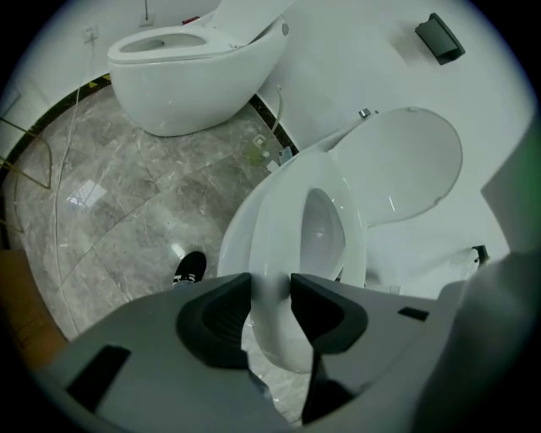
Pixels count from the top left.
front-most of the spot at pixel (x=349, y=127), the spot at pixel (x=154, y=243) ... the spot at pixel (x=349, y=127)
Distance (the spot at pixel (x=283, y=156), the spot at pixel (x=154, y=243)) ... 34.1in
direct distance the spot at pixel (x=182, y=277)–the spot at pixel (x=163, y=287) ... 5.3in
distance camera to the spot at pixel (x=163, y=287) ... 15.8in
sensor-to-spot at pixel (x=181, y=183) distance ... 20.0in
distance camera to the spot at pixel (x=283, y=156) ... 31.6in
